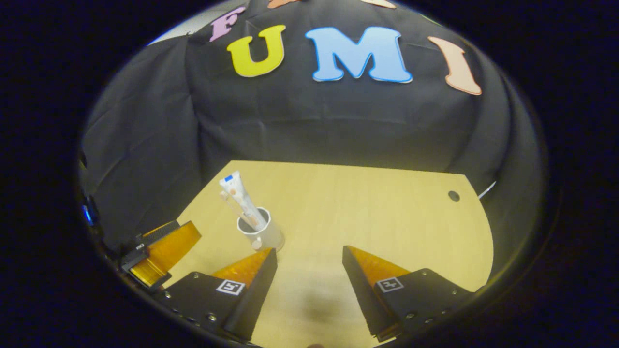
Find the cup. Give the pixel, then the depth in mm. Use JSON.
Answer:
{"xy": [263, 234], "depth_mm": 271}

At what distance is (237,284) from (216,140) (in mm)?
919

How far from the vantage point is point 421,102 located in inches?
13.28

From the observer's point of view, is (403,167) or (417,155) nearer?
(417,155)

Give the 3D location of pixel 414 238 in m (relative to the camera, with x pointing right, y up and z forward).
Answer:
(0.259, -0.169, 0.295)

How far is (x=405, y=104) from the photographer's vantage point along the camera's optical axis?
14.50 inches

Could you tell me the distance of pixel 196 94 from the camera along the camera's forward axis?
579 mm

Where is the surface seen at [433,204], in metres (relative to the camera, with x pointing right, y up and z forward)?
(0.373, -0.092, 0.356)

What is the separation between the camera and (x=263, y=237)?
27.3 centimetres

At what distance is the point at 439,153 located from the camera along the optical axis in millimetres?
421

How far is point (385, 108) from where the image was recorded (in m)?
0.409

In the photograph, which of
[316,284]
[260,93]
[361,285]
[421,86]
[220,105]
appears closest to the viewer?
[361,285]

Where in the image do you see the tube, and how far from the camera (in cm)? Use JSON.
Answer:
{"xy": [238, 194], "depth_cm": 23.9}

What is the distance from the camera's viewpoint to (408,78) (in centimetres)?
30.1

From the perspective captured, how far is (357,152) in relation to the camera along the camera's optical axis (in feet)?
1.845

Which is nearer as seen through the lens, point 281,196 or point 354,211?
point 354,211

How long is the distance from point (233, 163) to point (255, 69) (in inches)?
19.41

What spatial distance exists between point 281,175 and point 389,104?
0.465 metres

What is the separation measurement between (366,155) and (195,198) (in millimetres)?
705
